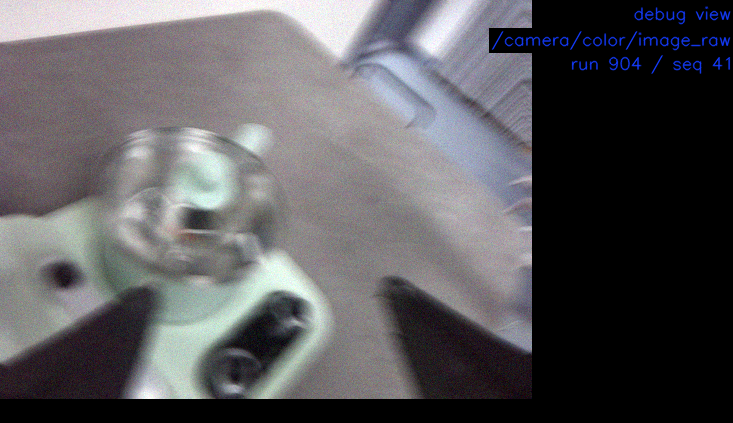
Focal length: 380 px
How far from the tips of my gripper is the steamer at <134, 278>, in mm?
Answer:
About 200mm
